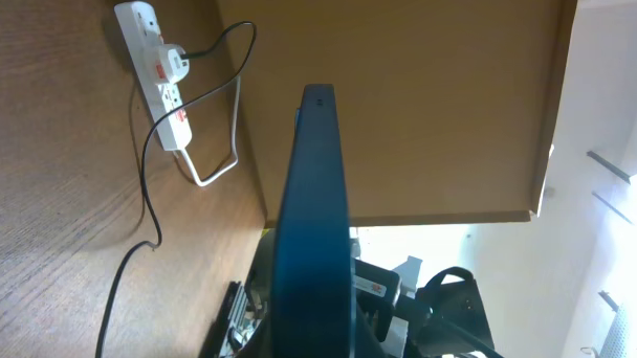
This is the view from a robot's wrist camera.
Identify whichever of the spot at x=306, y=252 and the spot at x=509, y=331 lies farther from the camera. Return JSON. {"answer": "spot at x=509, y=331"}
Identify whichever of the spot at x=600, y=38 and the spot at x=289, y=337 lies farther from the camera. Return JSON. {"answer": "spot at x=600, y=38"}
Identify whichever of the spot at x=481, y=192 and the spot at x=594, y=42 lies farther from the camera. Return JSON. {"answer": "spot at x=594, y=42"}
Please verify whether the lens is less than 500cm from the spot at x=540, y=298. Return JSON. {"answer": true}
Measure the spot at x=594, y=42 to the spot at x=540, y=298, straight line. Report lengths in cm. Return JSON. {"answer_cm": 206}
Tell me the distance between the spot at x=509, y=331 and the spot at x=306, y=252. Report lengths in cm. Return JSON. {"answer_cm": 374}
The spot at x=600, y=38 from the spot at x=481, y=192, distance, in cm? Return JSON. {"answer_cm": 180}
